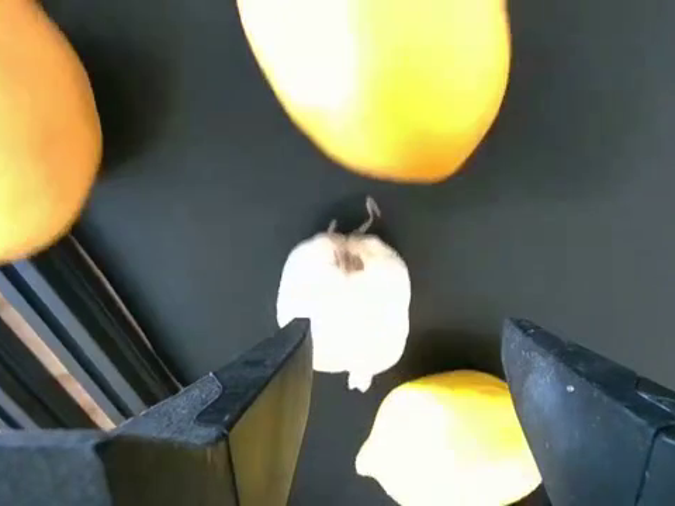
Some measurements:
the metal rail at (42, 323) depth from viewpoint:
6.5 inches
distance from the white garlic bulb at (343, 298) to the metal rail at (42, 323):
4.4 inches
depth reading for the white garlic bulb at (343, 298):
5.2 inches
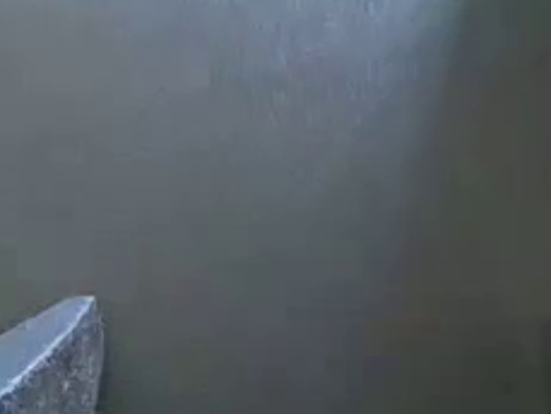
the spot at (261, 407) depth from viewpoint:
4.6 inches
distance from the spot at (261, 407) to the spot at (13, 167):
2.1 inches
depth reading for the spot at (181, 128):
5.0 inches
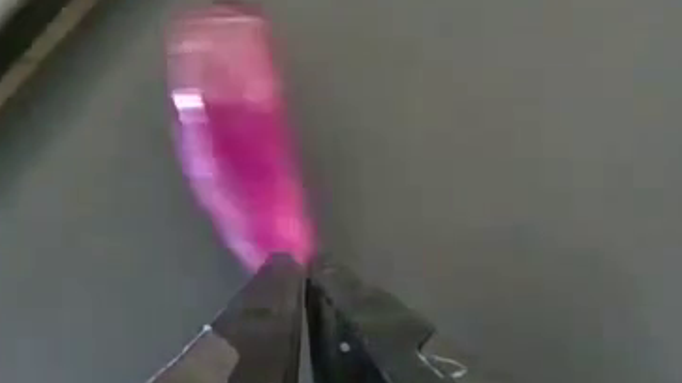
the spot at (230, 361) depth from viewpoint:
2.6 inches
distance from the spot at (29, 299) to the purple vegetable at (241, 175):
2.0 inches
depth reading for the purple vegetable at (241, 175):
4.3 inches
